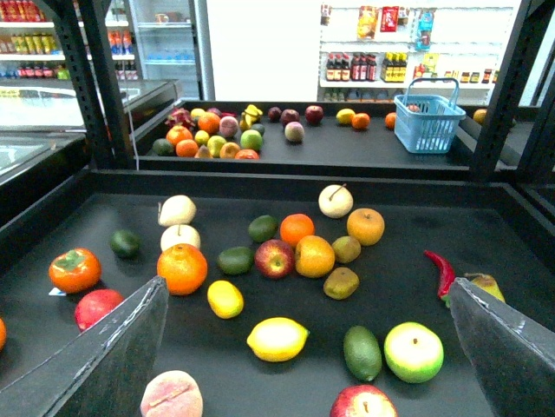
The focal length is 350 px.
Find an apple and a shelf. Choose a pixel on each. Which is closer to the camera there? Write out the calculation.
Apple: pixel (274, 258), depth ≈ 70.2 cm
Shelf: pixel (520, 260), depth ≈ 78.8 cm
Compare the depths: 70.2 < 78.8
Answer: apple
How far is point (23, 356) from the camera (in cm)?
56.3
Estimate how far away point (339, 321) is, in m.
0.629
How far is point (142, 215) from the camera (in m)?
0.953
